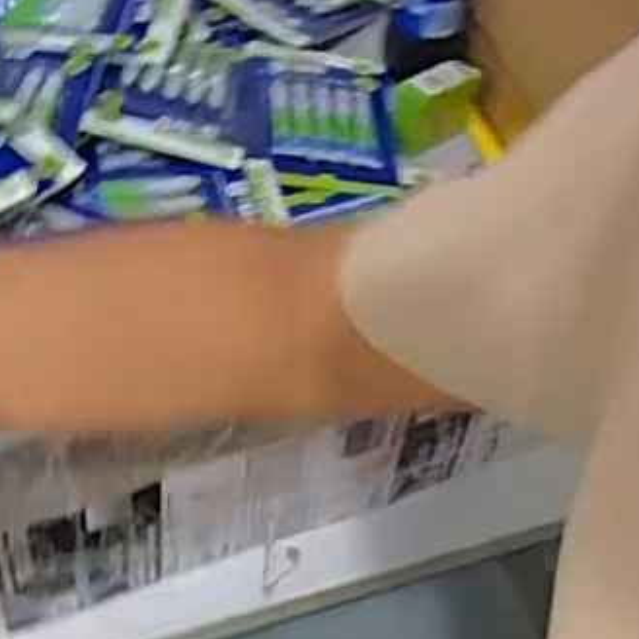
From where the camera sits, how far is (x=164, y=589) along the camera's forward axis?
626 millimetres

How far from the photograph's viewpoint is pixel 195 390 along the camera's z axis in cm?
40.8

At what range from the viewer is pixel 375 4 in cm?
98.0

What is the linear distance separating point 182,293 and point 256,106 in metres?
0.45

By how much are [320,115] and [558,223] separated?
1.814 ft

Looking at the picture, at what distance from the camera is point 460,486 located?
67.9 cm

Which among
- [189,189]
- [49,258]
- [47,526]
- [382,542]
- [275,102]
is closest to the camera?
[49,258]

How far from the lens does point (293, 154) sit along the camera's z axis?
0.81m

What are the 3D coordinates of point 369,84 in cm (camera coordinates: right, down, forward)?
(4.0, -19.2, 90.3)

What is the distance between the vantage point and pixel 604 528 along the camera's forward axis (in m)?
0.29

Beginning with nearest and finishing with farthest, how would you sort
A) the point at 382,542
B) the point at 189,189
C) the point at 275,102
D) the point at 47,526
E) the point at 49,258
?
the point at 49,258 < the point at 47,526 < the point at 382,542 < the point at 189,189 < the point at 275,102

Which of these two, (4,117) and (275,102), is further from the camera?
(275,102)

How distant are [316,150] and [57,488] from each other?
37.2 centimetres

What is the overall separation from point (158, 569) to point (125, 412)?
235 mm

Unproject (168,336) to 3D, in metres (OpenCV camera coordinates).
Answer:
(-0.054, 0.006, 0.397)

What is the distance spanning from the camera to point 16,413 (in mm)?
388

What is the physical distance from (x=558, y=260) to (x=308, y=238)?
0.13m

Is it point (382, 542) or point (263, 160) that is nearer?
point (382, 542)

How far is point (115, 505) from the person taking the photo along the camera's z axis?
554 mm

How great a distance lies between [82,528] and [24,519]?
0.03 m

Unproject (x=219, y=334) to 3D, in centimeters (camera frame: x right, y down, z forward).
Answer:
(-3.6, 0.5, 40.1)

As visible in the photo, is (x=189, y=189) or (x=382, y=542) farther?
(x=189, y=189)

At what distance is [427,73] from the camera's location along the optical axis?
85.5 cm
